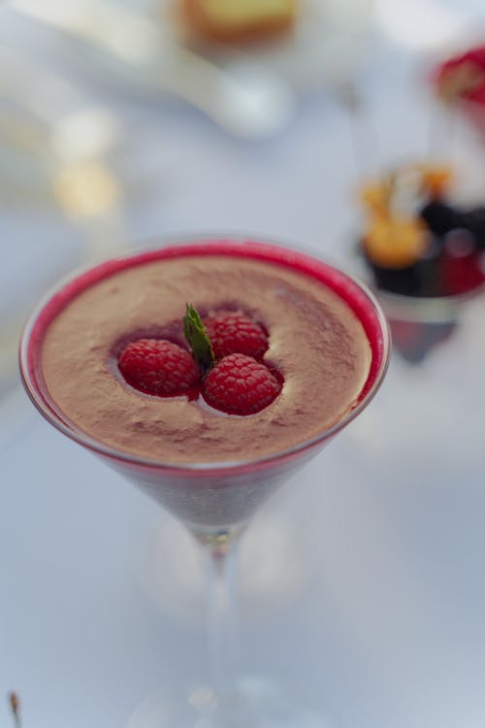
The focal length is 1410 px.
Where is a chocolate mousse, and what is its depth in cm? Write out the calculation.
Position in the image: (158, 313)
Edges: (42, 362), (371, 353)
Apparent size = sqrt((371 - 42)**2 + (362 - 353)**2) = 329 px
Actual size ~ 9.5 cm
Distance from the camera = focal length * actual size / apparent size = 1410 * 9.5 / 329 = 40.7 cm
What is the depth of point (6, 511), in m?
0.50
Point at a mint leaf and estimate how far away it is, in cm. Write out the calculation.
Position in the image: (198, 339)
Edges: (186, 305), (208, 371)
Apparent size = sqrt((208 - 186)**2 + (371 - 305)**2) = 70 px
Actual size ~ 1.9 cm
Distance from the camera = focal length * actual size / apparent size = 1410 * 1.9 / 70 = 38.3 cm
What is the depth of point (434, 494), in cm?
50.4
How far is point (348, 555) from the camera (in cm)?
48.5
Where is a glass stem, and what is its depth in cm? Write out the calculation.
Position in the image: (222, 613)
Edges: (220, 538), (222, 695)
Apparent size = sqrt((222 - 220)**2 + (695 - 538)**2) = 157 px
Actual size ~ 5.1 cm
Distance from the camera = focal length * actual size / apparent size = 1410 * 5.1 / 157 = 45.8 cm
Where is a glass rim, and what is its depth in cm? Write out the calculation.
Position in the image: (199, 466)
Edges: (21, 373), (388, 341)
Apparent size = sqrt((388 - 21)**2 + (373 - 341)**2) = 368 px
Actual size ~ 10.0 cm
Distance from the camera = focal length * actual size / apparent size = 1410 * 10.0 / 368 = 38.3 cm
